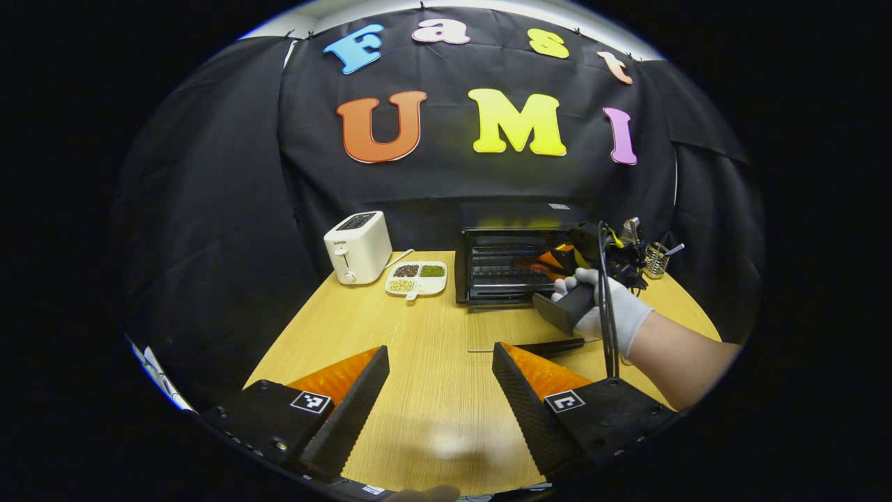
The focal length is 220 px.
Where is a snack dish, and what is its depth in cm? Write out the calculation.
Pixel: (417, 278)
Opposite edges: (387, 279), (446, 281)
Apparent span = √((446 - 387)² + (281 - 279)²) = 59 px
Physical span ≈ 15.1 cm
Depth = focal length × physical span / apparent span = 220 × 15.1 / 59 = 56.3 cm
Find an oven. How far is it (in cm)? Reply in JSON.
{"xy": [519, 268], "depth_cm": 51.2}
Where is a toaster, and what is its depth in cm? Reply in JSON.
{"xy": [357, 246], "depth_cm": 50.7}
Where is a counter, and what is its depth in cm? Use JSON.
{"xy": [431, 348], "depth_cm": 37.1}
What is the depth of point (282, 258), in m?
0.658
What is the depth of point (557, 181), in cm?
67.4
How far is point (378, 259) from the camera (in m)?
0.588
